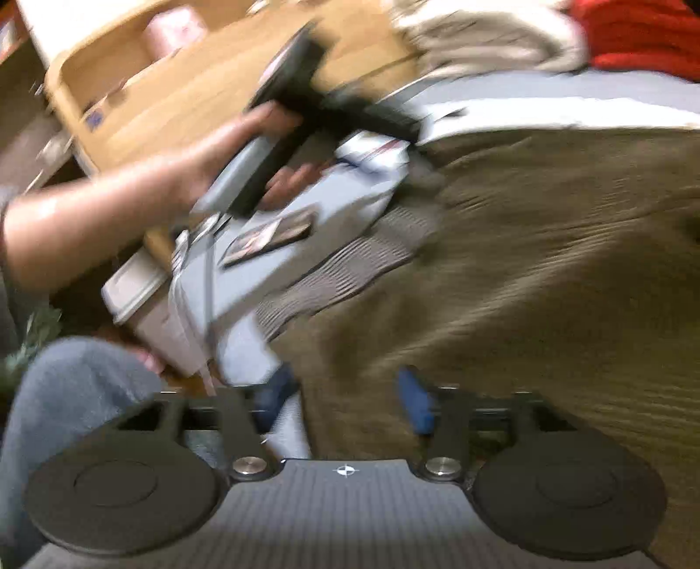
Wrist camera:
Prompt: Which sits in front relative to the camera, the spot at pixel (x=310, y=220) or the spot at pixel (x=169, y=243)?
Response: The spot at pixel (x=310, y=220)

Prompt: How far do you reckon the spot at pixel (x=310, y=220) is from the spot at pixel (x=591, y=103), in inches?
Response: Approx. 20.3 inches

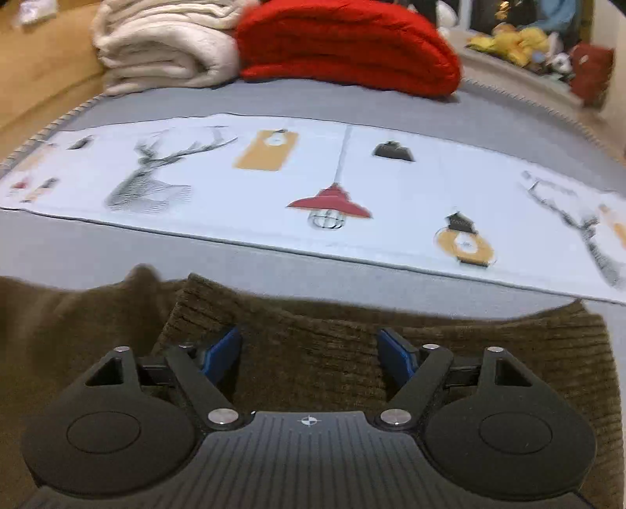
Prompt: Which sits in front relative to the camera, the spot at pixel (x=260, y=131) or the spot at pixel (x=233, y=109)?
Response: The spot at pixel (x=260, y=131)

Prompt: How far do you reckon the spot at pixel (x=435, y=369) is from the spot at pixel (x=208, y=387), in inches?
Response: Approx. 2.6 inches

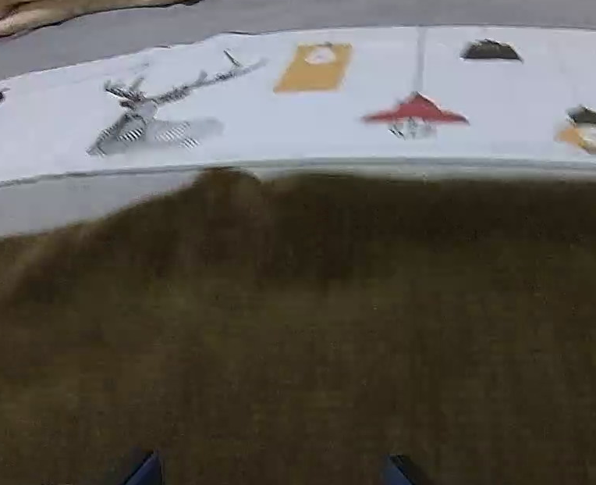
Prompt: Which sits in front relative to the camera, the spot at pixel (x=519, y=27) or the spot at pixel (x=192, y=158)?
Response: The spot at pixel (x=192, y=158)

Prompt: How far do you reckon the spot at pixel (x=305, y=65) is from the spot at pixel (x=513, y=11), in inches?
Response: Approx. 11.5 inches

